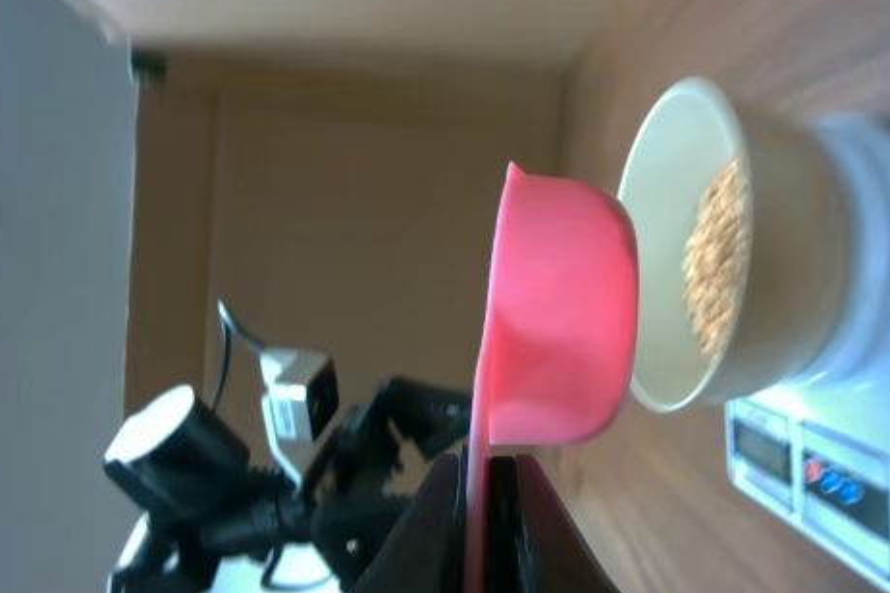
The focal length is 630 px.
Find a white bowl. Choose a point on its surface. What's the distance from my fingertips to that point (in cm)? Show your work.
Where the fingertips would meet: at (487, 484), depth: about 9.5 cm
White bowl: at (702, 129), depth: about 34.9 cm
Forward = object depth - fingertip depth = 34.9 - 9.5 = 25.4 cm
Right of the fingertips: about 12.0 cm
Down from the fingertips: about -10.5 cm
Distance = sqrt(forward^2 + right^2 + down^2) = sqrt(25.4^2 + 12.0^2 + (-10.5)^2) = 30.0 cm
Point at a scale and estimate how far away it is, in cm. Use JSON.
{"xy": [835, 432], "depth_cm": 30.1}
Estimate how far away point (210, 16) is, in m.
0.958
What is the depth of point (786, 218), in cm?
25.2
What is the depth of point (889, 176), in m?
0.272
